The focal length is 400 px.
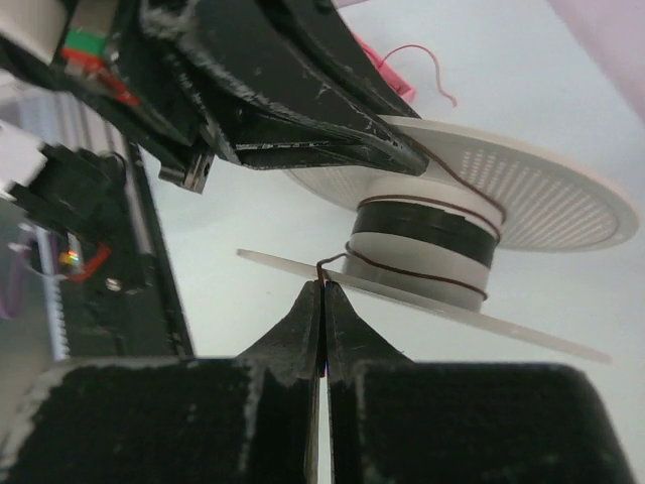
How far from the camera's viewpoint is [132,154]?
1.832 ft

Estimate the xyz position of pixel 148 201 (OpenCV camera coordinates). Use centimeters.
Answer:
(-24.1, -4.9, 53.4)

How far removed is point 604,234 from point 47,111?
0.699 meters

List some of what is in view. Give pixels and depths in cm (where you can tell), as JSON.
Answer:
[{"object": "cable", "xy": [403, 271]}, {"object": "spool", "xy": [524, 202], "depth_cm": 17.9}]

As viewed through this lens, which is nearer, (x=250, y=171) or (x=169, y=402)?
(x=169, y=402)

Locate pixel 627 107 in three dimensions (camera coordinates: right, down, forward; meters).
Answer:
(0.463, -0.198, 0.596)

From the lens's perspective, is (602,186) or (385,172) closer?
(602,186)

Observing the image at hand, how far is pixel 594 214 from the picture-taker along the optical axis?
169 mm

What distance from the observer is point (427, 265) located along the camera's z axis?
18.4 centimetres

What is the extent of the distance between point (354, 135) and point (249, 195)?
0.415 m

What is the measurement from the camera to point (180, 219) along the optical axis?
52.3 centimetres

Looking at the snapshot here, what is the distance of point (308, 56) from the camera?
122mm

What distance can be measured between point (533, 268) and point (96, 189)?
526mm

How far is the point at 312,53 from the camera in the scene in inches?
4.79

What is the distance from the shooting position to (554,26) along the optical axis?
65.3cm

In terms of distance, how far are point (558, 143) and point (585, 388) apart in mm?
645

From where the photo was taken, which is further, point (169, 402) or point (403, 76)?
point (403, 76)

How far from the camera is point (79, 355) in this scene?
0.455 meters
